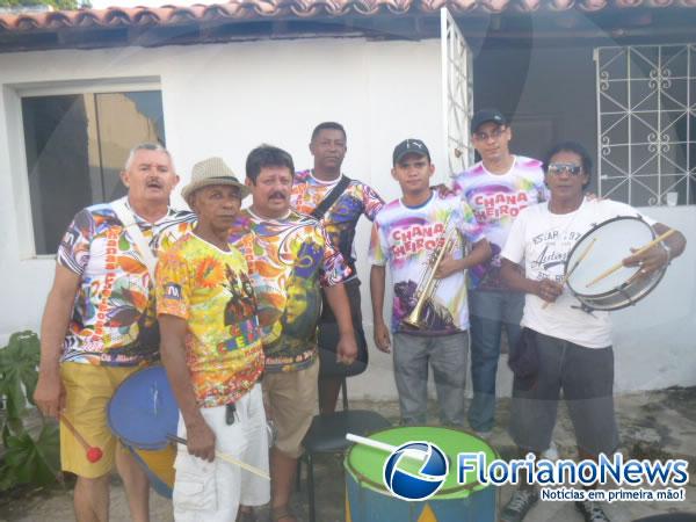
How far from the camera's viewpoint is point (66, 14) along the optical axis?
4.00m

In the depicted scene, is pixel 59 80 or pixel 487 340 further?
pixel 59 80

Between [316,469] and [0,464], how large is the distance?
74.6 inches

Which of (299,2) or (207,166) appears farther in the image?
(299,2)

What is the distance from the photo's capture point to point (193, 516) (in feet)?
7.32

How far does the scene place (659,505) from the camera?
10.3 ft

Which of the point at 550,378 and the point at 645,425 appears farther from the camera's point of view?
the point at 645,425

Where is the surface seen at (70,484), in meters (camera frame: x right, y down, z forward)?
(-1.69, 1.36, 3.54)

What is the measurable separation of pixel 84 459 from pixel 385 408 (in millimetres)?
2613

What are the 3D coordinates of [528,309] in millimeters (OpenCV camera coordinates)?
(921, 246, 2973)

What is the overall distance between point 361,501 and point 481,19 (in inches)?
133

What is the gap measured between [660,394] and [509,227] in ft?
7.94

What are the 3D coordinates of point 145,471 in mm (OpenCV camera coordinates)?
(-838, 872, 2410)

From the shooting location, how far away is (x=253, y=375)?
238 centimetres

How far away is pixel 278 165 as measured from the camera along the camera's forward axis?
2.68 metres

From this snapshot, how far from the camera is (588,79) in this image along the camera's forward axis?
709 centimetres

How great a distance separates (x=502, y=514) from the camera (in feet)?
9.78

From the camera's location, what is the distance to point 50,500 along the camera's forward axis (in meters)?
3.40

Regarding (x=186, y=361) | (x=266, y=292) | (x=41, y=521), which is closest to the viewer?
(x=186, y=361)

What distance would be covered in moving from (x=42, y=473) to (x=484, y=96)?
5.78 metres

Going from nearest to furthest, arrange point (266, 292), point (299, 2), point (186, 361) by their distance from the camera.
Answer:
1. point (186, 361)
2. point (266, 292)
3. point (299, 2)

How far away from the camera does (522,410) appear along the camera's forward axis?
117 inches

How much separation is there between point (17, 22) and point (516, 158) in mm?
3495
